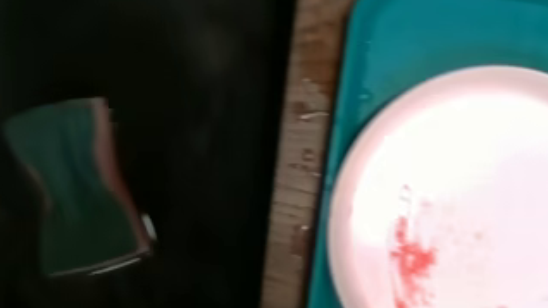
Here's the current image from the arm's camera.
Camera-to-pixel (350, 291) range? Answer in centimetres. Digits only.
30.6

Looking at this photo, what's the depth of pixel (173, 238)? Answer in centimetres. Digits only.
32.1

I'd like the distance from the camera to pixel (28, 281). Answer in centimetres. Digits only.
31.8

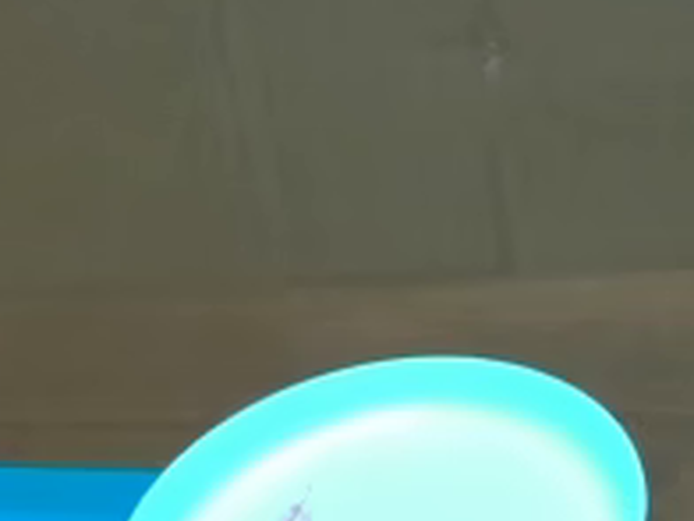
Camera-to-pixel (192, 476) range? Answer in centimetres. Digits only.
44.1

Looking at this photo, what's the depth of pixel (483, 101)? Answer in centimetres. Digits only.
62.1

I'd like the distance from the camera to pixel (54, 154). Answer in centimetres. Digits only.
72.6

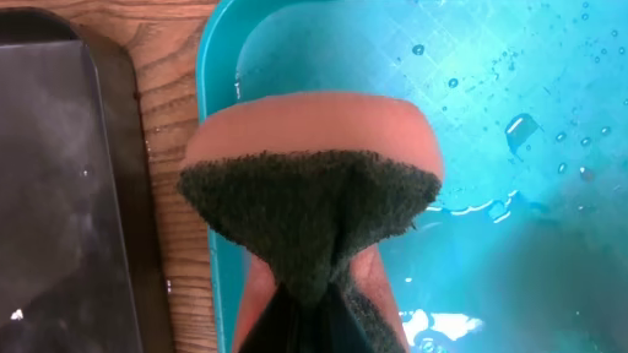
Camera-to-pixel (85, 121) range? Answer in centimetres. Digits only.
19.6

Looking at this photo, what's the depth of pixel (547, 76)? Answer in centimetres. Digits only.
17.6

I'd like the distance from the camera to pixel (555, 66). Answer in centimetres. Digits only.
17.4

